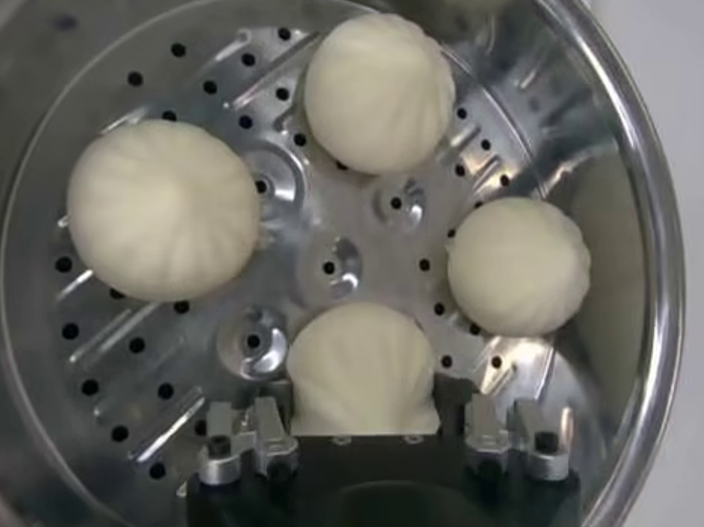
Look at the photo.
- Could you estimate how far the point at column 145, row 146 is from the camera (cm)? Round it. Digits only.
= 19
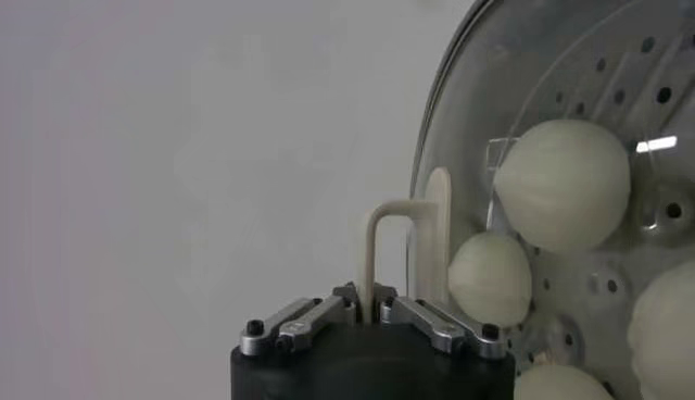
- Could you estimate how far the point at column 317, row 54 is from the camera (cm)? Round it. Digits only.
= 49
